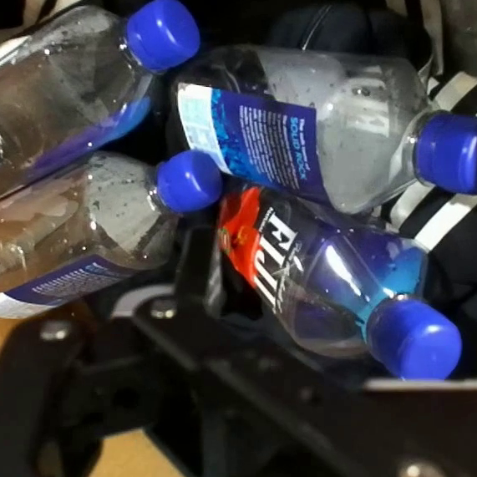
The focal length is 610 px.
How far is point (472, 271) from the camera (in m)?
0.298
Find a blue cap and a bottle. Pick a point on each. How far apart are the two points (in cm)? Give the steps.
Blue cap: at (160, 26), depth ≈ 28.2 cm
Bottle: at (57, 98), depth ≈ 30.0 cm
Gap across the image ≈ 6.2 cm
Depth gap = 30.0 - 28.2 = 1.8 cm
Distance = sqrt(gap across the image^2 + depth gap^2) = sqrt(6.2^2 + 1.8^2) = 6.5 cm
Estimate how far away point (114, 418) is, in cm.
11.5
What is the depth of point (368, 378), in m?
0.335
